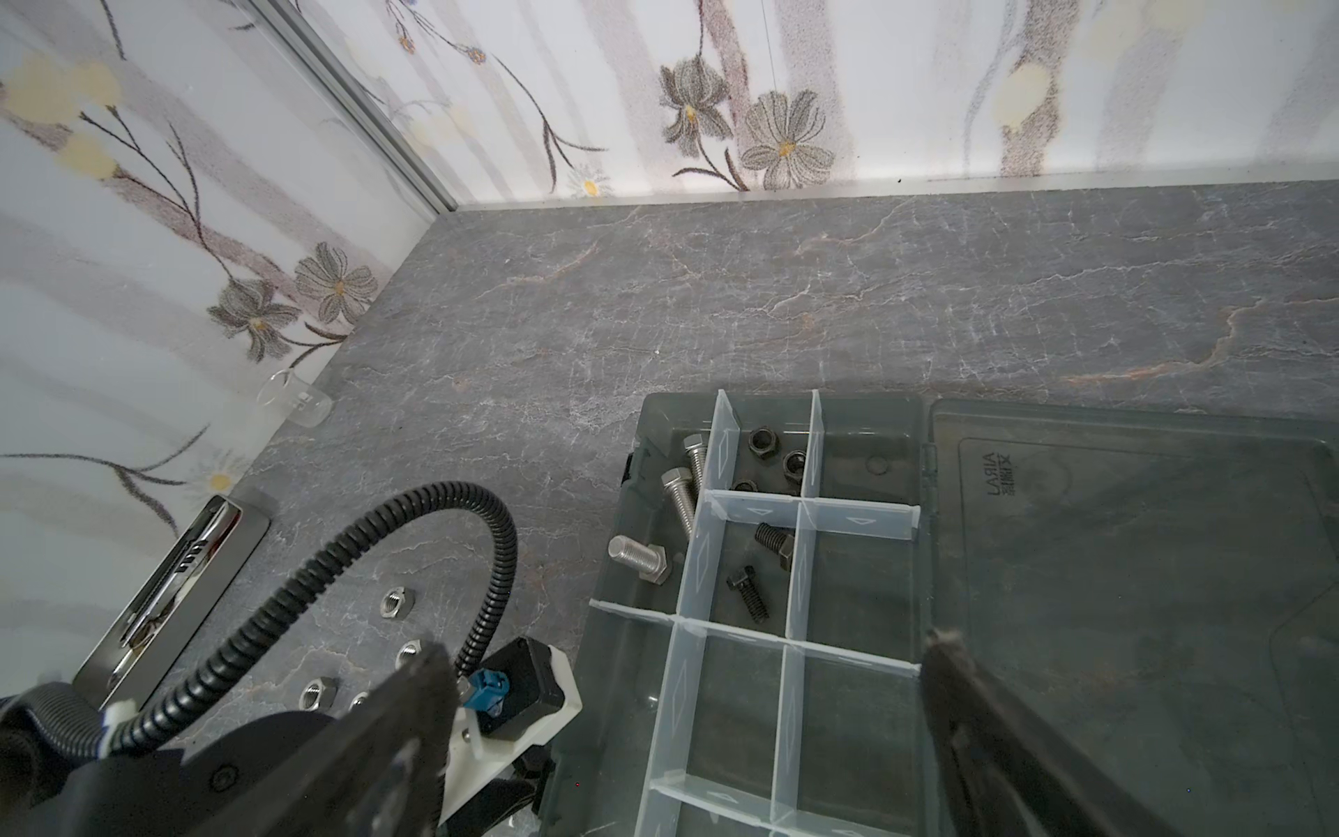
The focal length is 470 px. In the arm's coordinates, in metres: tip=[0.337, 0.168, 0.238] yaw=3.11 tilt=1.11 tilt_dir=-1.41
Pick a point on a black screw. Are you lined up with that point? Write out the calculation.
Black screw: pixel (741, 582)
Where the gripper would land if it went straight down: (819, 731)
Offset right in the image ~ -0.035 m
Offset up in the image ~ 0.075 m
Image right, in the arm's axes = (cos(yaw), sin(yaw)) = (cos(3.11), sin(3.11)) = (-1.000, 0.032)
Image up, in the arm's axes = (-sin(yaw), cos(yaw)) = (-0.032, -1.000)
Move = offset right * image right + offset up * image up = -0.035 * (-1.000, 0.032) + 0.075 * (-0.032, -1.000) = (0.033, -0.076) m
Goal = tip + move = (0.337, 0.168) + (0.033, -0.076) = (0.370, 0.092) m
Distance to move = sqrt(0.033**2 + (-0.076)**2) = 0.083 m
Lined up (within 0.02 m)? 0.083 >= 0.02, so no
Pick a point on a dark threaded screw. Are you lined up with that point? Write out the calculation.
Dark threaded screw: pixel (769, 536)
Where the gripper would land if it went straight down: (819, 731)
Offset right in the image ~ -0.014 m
Offset up in the image ~ 0.102 m
Image right, in the arm's axes = (cos(yaw), sin(yaw)) = (cos(3.11), sin(3.11)) = (-1.000, 0.032)
Image up, in the arm's axes = (-sin(yaw), cos(yaw)) = (-0.032, -1.000)
Move = offset right * image right + offset up * image up = -0.014 * (-1.000, 0.032) + 0.102 * (-0.032, -1.000) = (0.011, -0.102) m
Goal = tip + move = (0.337, 0.168) + (0.011, -0.102) = (0.348, 0.066) m
Distance to move = sqrt(0.011**2 + (-0.102)**2) = 0.103 m
Lined up (within 0.02 m)? 0.103 >= 0.02, so no
